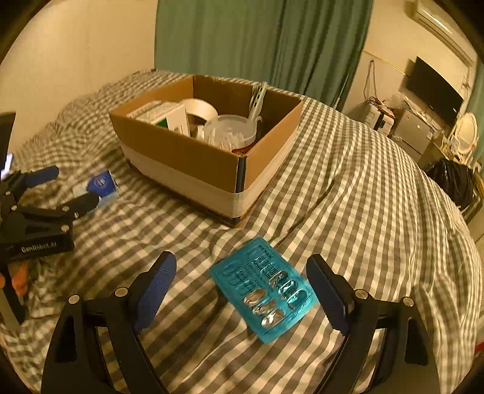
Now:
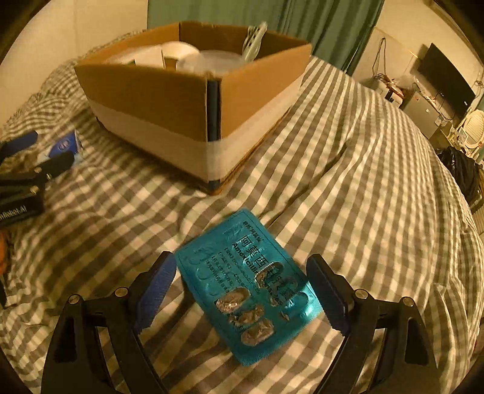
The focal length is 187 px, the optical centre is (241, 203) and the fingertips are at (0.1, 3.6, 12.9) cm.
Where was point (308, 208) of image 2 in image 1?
[303, 234]
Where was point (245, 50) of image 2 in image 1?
[251, 110]
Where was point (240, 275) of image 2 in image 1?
[259, 280]
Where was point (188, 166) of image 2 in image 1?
[217, 207]
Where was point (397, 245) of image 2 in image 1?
[378, 255]
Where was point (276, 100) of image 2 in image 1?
[278, 154]
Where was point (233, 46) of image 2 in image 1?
[241, 101]
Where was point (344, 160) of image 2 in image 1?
[331, 195]
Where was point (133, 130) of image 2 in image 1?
[167, 177]
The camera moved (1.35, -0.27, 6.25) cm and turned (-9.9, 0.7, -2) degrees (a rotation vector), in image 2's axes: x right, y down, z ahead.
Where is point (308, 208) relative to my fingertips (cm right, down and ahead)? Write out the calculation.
In image 1: (303, 234)
Lens distortion: small
Without the rotation = (303, 234) rotated by (9.9, -0.7, 2) degrees = (299, 203)
Parallax in x = 299 - 308 = -9 px, too small to triangulate
Estimated depth ≈ 15.5 cm
Right of the camera ≈ 5.8 cm
Down from the camera ≈ 0.5 cm
Offset = (right, down, depth) - fingertips = (5.8, 0.5, 15.5) - (0.1, 3.6, 12.9) = (5.7, -3.1, 2.6) cm
Between the fingers? no
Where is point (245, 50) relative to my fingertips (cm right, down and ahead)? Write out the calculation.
In image 1: (251, 110)
Lens distortion: too large to triangulate
Estimated depth ≈ 16.6 cm
Right of the camera ≈ 0.4 cm
Down from the camera ≈ -17.9 cm
Offset = (right, down, depth) - fingertips = (0.4, -17.9, 16.6) - (0.1, 3.6, 12.9) = (0.3, -21.5, 3.7) cm
Between the fingers? no
